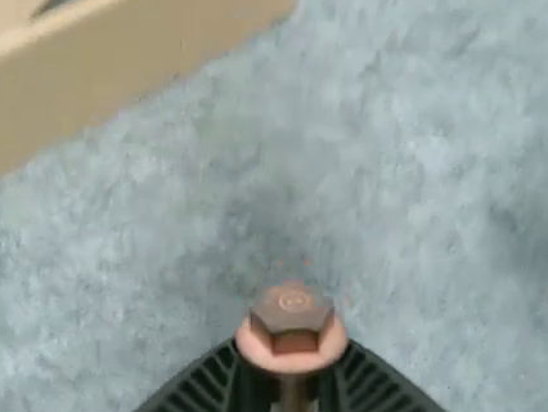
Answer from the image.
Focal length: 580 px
How far is the bolt at pixel (290,322) from where the picture was taken?
1: 11.1 cm
2: 19.6 cm
3: 6.3 cm
4: 34.3 cm
1
Measure the straight-line distance from point (481,326) to the bolt at pixel (290,322).
1: 3.4 cm
2: 7.4 cm
3: 16.2 cm
3
Straight-line distance, point (52,205) to point (472,337)?
1: 35.9 cm
2: 8.6 cm
3: 4.2 cm
4: 17.5 cm
4
I want to know how far point (472,337) is from the camera.
1: 44.8 cm
2: 82.6 cm
3: 13.2 cm
4: 24.4 cm
4
camera to point (299,274) distance pls
1: 11.8 cm
2: 23.1 cm
2
I want to know how far point (299,274) is from point (281,224). [cm]
2.1 cm
I'd like to know which is nearer the camera: point (48,218) or point (481,326).
1: point (481,326)
2: point (48,218)
2
Point (305,125) is how far from the camera?
1: 24.5 cm
2: 12.5 cm
1
